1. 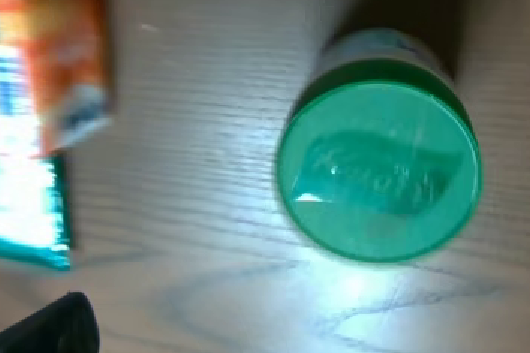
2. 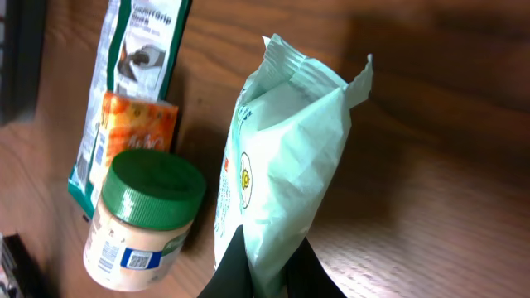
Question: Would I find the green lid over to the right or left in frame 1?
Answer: Right

